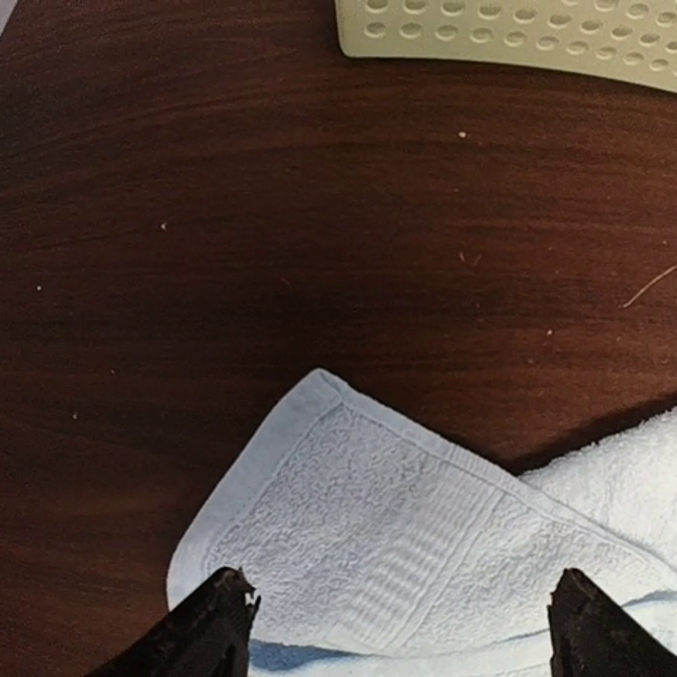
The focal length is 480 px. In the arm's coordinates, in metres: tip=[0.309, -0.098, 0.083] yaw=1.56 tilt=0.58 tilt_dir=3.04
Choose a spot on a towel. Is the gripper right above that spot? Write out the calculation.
Towel: at (398, 556)
Spot straight below the gripper: (386, 530)
Error right in the image ≈ 0.005 m
Error up in the image ≈ -0.010 m
Image right, in the arm's axes = (cos(yaw), sin(yaw)) = (cos(1.56), sin(1.56)) = (0.011, 1.000)
Image up, in the arm's axes = (-sin(yaw), cos(yaw)) = (-1.000, 0.011)
Move = error right × image right + error up × image up = 0.005 × (0.011, 1.000) + (-0.010) × (-1.000, 0.011) = (0.010, 0.005) m
New position = tip + move = (0.309, -0.098) + (0.010, 0.005) = (0.319, -0.093) m
Length of the move = √(0.010² + 0.005²) = 0.011 m
Lined up (within 0.02 m)? 0.011 < 0.02, so yes
